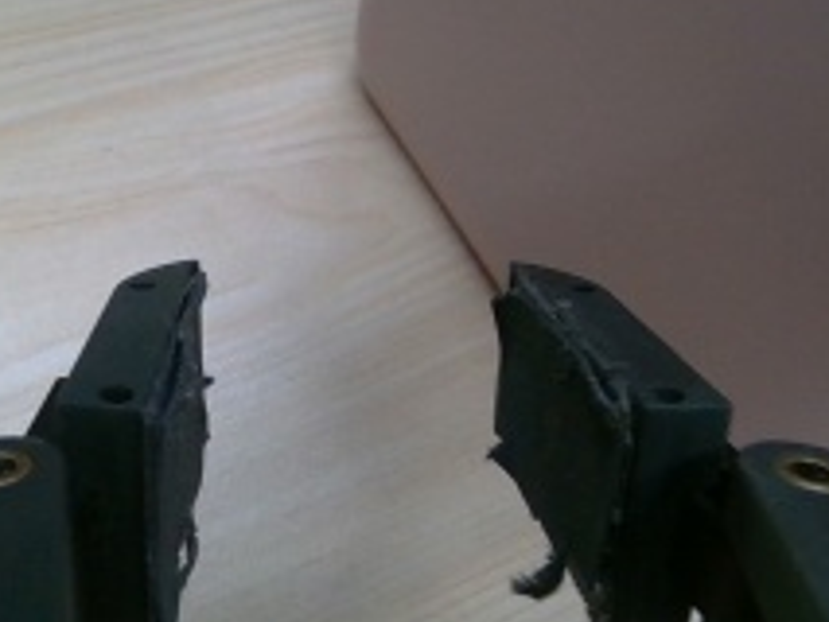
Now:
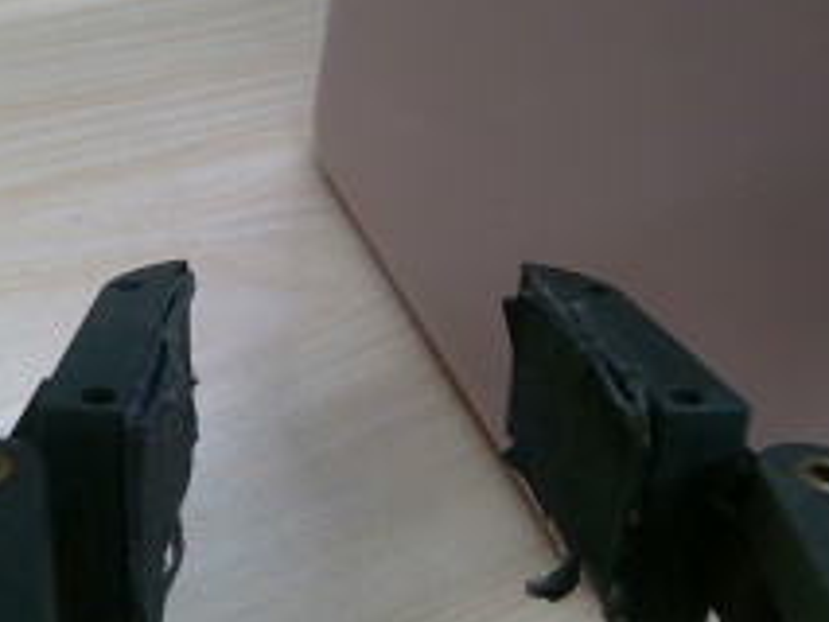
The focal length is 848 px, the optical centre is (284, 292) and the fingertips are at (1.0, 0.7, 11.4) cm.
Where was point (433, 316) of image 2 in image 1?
[490, 248]
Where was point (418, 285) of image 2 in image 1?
[473, 214]
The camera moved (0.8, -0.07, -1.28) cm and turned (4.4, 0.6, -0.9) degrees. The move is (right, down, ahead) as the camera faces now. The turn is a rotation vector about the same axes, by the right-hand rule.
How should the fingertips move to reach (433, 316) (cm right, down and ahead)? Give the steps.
In image 1: (490, 248)
Lens distortion: small
With the camera's turn undone = (490, 248) rotated by (-4.4, -0.6, 0.9) degrees = (481, 316)
Shift in x = 481 - 433 = 48 px
Pixels from centre = 481 - 284 = 197 px
Depth = (focal length * move right - pixels from centre * move ahead) / shift = (848 * 0.8 - 197 * (-1.28)) / 48 = (678.4 - (-252.16)) / 48 = 930.56 / 48 = 19.4 cm
Right of the camera = (x - centre x) * depth / focal length = (433 - 284) * 19.4 / 848 = 3.4 cm
Down from the camera = (y - centre y) * depth / focal length = (316 - 292) * 19.4 / 848 = 0.5 cm
From the fingertips = (right, down, depth) - fingertips = (3.4, 0.5, 19.4) - (1.0, 0.7, 11.4) = (2.4, -0.2, 8.0) cm
Would the fingertips close on that exact spot? no
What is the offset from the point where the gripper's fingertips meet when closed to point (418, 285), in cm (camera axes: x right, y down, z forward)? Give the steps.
In image 1: (473, 214)
Lens distortion: small
With the camera's turn undone = (473, 214) rotated by (-4.4, -0.6, 0.9) degrees = (464, 282)
Shift in x = 464 - 418 = 46 px
Pixels from centre = 464 - 284 = 180 px
Depth = (focal length * move right - pixels from centre * move ahead) / shift = (848 * 0.8 - 180 * (-1.28)) / 46 = (678.4 - (-230.4)) / 46 = 908.8 / 46 = 19.8 cm
Right of the camera = (x - centre x) * depth / focal length = (418 - 284) * 19.8 / 848 = 3.1 cm
Down from the camera = (y - centre y) * depth / focal length = (285 - 292) * 19.8 / 848 = -0.2 cm
From the fingertips = (right, down, depth) - fingertips = (3.1, -0.2, 19.8) - (1.0, 0.7, 11.4) = (2.1, -0.9, 8.4) cm
Would the fingertips close on that exact spot? no
